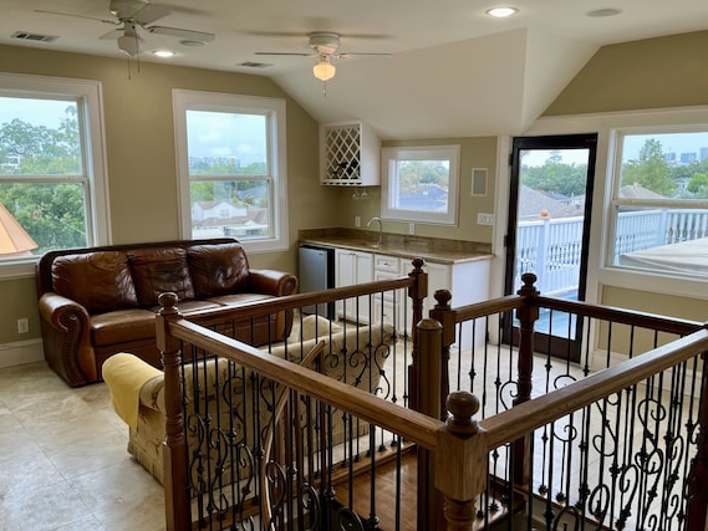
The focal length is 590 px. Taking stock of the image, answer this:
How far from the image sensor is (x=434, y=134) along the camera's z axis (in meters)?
6.18

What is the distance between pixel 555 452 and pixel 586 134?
2756 mm

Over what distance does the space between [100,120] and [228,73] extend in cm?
146

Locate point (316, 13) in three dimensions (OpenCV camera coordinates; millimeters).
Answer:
(-244, -1658, 3876)

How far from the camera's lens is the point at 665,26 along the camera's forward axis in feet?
13.7

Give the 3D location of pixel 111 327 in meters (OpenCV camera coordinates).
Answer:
(-1.96, 0.50, 4.80)

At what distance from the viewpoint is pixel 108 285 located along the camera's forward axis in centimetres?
529

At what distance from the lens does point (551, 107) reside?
5248 mm

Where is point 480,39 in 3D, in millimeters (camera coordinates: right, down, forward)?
(980, -1748, 4538)

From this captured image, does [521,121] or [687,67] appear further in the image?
[521,121]

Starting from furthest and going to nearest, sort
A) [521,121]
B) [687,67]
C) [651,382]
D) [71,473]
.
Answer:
[521,121]
[687,67]
[71,473]
[651,382]

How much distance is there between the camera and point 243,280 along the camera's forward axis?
6.18 m

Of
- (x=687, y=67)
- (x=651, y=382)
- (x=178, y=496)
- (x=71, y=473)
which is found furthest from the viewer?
(x=687, y=67)

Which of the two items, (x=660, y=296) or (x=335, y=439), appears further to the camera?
(x=660, y=296)

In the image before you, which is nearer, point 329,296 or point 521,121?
point 329,296

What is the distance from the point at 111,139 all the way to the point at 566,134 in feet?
13.8

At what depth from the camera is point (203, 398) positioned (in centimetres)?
296

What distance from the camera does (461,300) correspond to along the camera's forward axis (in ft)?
18.4

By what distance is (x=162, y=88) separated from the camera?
5901 mm

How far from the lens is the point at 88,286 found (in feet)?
17.1

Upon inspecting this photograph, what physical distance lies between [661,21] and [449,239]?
2.84 metres

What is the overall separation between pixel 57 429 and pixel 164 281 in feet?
6.23

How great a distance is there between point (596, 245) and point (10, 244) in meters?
4.57
